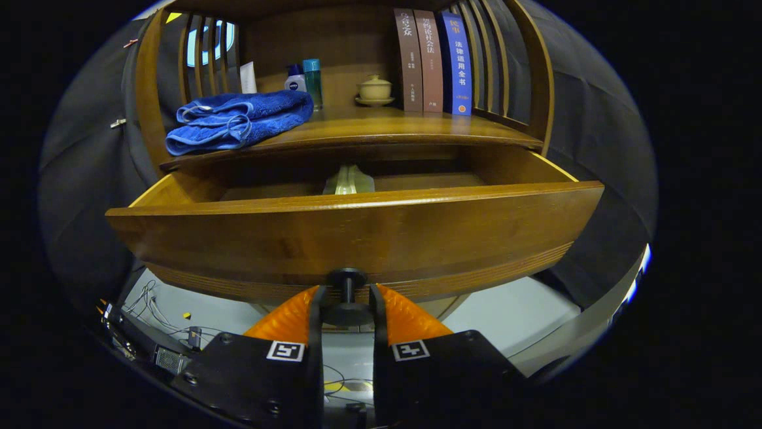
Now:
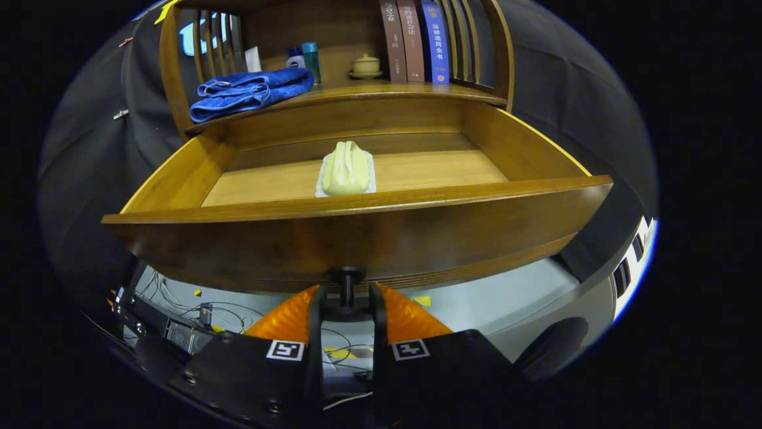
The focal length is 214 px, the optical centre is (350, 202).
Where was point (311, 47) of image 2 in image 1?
[313, 65]
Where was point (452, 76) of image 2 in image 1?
[475, 106]
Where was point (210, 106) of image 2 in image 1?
[185, 138]
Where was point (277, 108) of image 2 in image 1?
[261, 149]
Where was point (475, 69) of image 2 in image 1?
[503, 98]
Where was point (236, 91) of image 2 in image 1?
[216, 120]
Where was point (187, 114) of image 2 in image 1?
[162, 144]
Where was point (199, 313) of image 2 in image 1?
[188, 335]
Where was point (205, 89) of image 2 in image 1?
[184, 113]
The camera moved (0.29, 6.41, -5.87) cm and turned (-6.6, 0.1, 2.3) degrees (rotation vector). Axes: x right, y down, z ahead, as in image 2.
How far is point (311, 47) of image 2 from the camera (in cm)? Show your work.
Match in image 1: (313, 65)
Lens distortion: too large to triangulate
Estimated depth ≈ 37.1 cm
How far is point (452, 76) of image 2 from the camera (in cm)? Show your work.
Match in image 1: (475, 106)
Lens distortion: too large to triangulate
Estimated depth ≈ 37.3 cm
